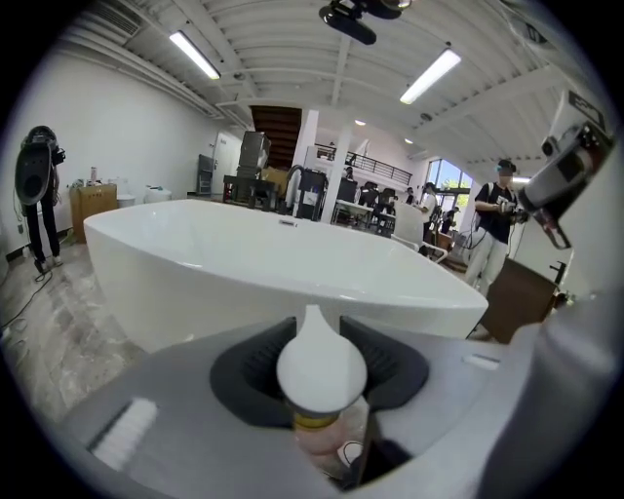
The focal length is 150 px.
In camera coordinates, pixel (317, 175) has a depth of 303.4 cm.
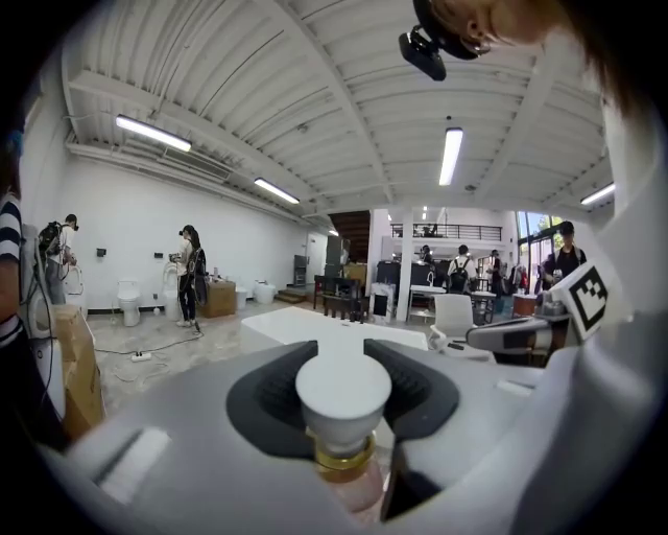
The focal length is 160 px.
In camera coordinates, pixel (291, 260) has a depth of 521.5 cm.
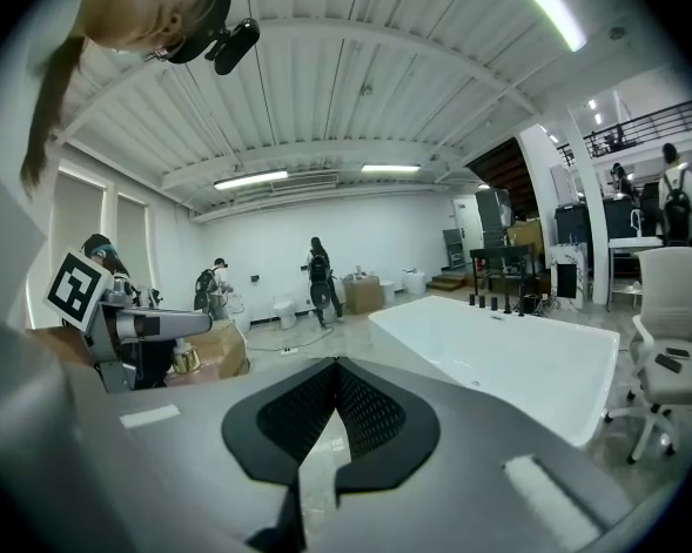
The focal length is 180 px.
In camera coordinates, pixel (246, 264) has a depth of 353.5 cm.
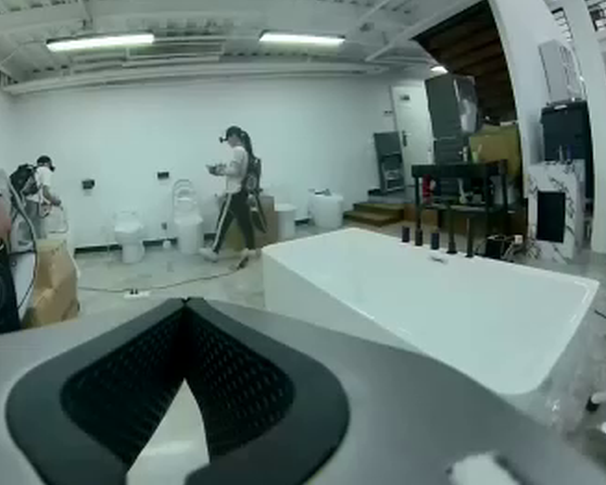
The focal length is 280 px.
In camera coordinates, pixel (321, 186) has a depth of 481.5 cm.
